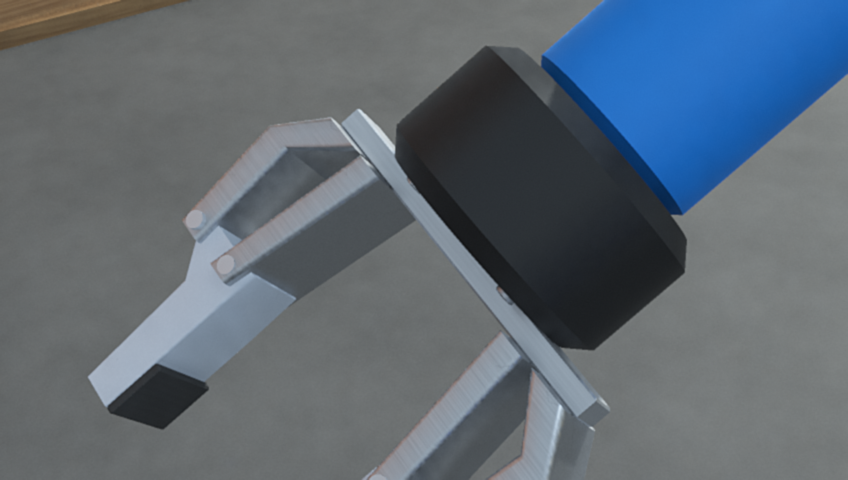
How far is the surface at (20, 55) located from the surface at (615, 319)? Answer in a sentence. The distance from the surface at (20, 55) to the surface at (615, 319) is 0.509 m.
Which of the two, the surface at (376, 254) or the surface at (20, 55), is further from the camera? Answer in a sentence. Of the surface at (376, 254) and the surface at (20, 55), the one with the larger depth is the surface at (20, 55).
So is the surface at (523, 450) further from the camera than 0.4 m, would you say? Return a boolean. false
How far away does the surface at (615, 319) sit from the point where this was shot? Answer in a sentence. From where the picture was taken, the surface at (615, 319) is about 0.271 m away.
